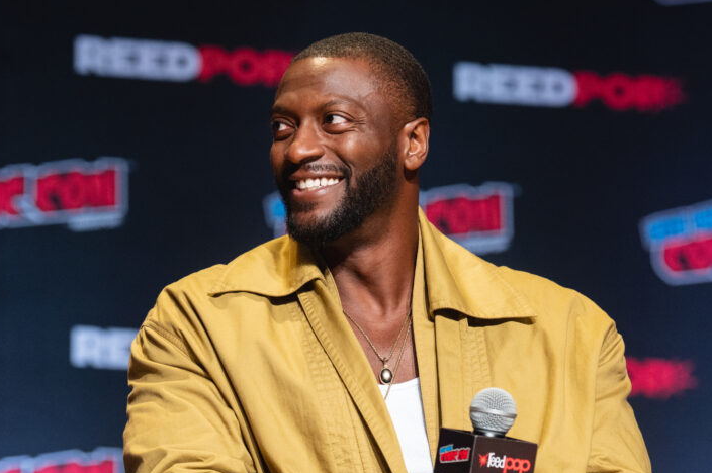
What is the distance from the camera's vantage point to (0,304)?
8806 millimetres

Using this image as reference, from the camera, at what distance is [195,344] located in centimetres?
519

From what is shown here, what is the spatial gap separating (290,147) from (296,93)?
0.14 meters

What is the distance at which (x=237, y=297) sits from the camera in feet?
17.5

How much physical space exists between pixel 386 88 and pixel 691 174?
4.20 meters

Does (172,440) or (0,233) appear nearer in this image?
(172,440)

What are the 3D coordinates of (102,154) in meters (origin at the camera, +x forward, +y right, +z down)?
(9.00, -0.88, -0.29)

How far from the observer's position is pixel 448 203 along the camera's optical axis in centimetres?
937

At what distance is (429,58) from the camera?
952 centimetres

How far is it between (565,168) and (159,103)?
5.12 feet

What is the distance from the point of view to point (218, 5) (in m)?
9.33

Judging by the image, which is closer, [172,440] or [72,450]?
[172,440]

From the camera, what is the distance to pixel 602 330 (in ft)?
18.2

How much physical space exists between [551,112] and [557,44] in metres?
0.27

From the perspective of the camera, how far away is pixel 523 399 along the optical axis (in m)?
5.29

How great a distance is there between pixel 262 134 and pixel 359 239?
368cm

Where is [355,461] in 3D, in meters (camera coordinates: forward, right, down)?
(5.02, 0.00, 0.44)

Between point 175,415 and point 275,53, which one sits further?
point 275,53

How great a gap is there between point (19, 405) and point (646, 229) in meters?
2.47

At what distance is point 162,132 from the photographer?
9.11m

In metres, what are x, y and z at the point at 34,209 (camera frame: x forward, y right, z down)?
(8.89, -1.11, -0.09)
